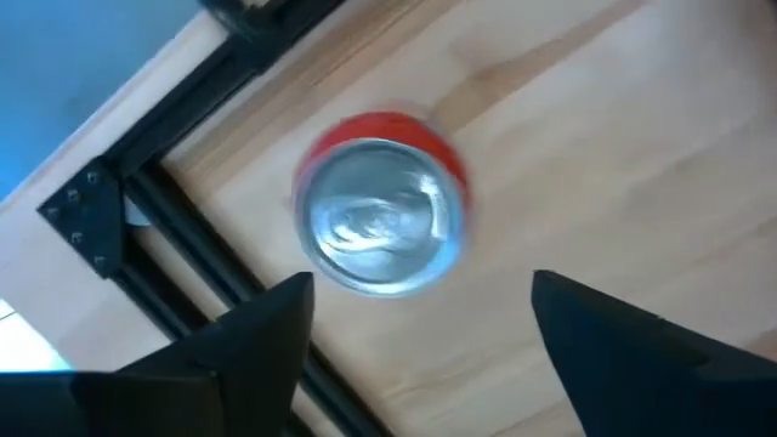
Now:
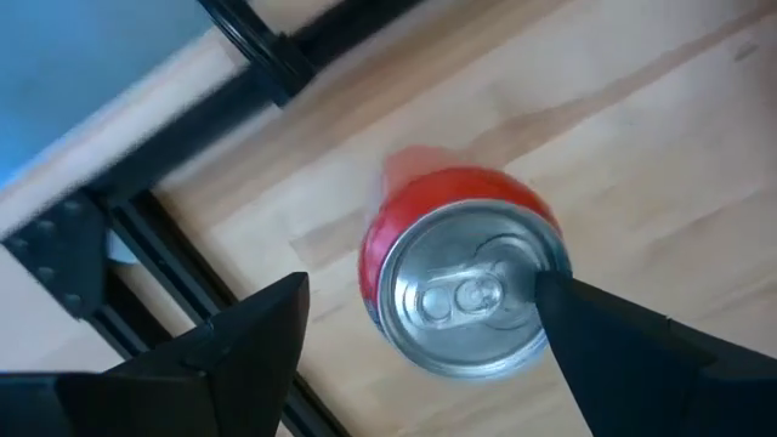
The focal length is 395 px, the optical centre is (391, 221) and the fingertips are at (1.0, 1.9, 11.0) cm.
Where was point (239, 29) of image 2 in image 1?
[223, 8]
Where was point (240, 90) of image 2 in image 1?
[225, 60]
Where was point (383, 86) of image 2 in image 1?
[354, 49]
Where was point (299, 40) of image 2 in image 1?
[271, 7]
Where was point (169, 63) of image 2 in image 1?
[168, 45]
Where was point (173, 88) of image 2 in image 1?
[171, 64]
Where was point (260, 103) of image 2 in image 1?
[243, 72]
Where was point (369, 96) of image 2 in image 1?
[342, 59]
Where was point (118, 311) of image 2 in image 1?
[137, 269]
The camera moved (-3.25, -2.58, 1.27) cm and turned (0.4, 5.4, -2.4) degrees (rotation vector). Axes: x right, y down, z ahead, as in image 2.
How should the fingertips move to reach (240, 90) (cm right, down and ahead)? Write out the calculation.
Match in image 1: (225, 60)
Lens distortion: small
With the camera's turn undone = (225, 60) rotated by (-0.4, -5.4, 2.4) degrees = (187, 48)
Shift in x = 187 - 240 = -53 px
Pixels from centre = 187 - 391 = -204 px
Depth = (focal length × move right - pixels from centre × move ahead) / shift = (395 × (-3.25) - (-204) × 1.27) / (-53) = (-1283.75 - (-259.08)) / (-53) = -1024.67 / (-53) = 19.3 cm
Right of the camera = (x - centre x) × depth / focal length = (240 - 391) × 19.3 / 395 = -7.4 cm
Down from the camera = (y - centre y) × depth / focal length = (90 - 221) × 19.3 / 395 = -6.4 cm
From the fingertips = (right, down, depth) - fingertips = (-7.4, -6.4, 19.3) - (1.0, 1.9, 11.0) = (-8.4, -8.3, 8.3) cm
Between the fingers? no
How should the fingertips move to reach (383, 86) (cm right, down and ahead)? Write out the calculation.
Match in image 1: (354, 49)
Lens distortion: small
With the camera's turn undone = (354, 49) rotated by (-0.4, -5.4, 2.4) degrees = (323, 48)
Shift in x = 323 - 383 = -60 px
Pixels from centre = 323 - 391 = -68 px
Depth = (focal length × move right - pixels from centre × move ahead) / shift = (395 × (-3.25) - (-68) × 1.27) / (-60) = (-1283.75 - (-86.36)) / (-60) = -1197.39 / (-60) = 20.0 cm
Right of the camera = (x - centre x) × depth / focal length = (383 - 391) × 20.0 / 395 = -0.4 cm
Down from the camera = (y - centre y) × depth / focal length = (86 - 221) × 20.0 / 395 = -6.8 cm
From the fingertips = (right, down, depth) - fingertips = (-0.4, -6.8, 20.0) - (1.0, 1.9, 11.0) = (-1.4, -8.7, 9.0) cm
Between the fingers? no
